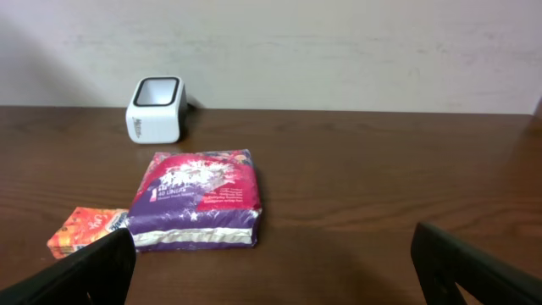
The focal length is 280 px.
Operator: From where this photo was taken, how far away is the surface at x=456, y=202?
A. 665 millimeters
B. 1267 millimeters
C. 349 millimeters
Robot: C.
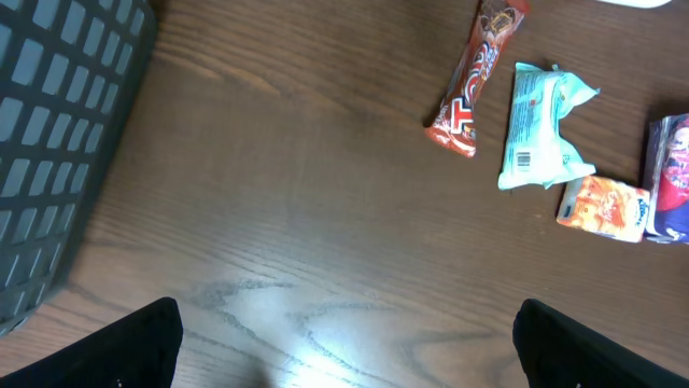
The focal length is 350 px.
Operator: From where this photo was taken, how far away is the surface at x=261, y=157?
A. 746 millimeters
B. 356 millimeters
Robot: B.
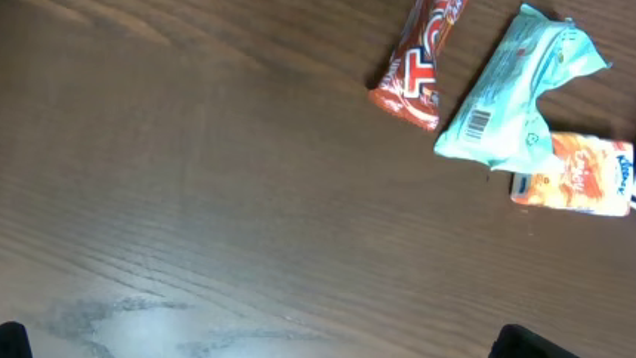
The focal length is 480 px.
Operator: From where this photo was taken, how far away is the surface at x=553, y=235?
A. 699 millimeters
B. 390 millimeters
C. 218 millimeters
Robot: B.
